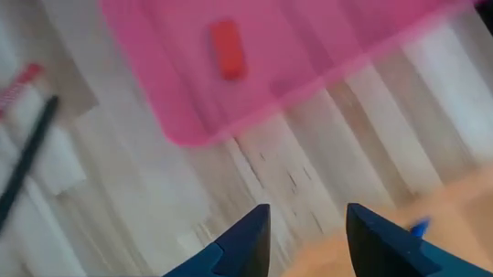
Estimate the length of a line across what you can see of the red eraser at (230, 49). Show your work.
Physical size ≈ 2.2 cm
Edge pixels: (215, 53), (241, 47)
Apparent size = √((241 − 215)² + (53 − 47)²) = 27 px
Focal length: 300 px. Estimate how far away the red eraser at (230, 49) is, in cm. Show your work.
Depth = focal length × physical size ÷ apparent size = 300 × 2.2 ÷ 27 = 24.4 cm
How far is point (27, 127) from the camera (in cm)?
26.8
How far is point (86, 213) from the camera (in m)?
0.265
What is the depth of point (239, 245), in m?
0.072
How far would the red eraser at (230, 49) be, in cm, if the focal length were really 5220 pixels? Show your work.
Depth = focal length × physical size ÷ apparent size = 5220 × 2.2 ÷ 27 = 425.3 cm
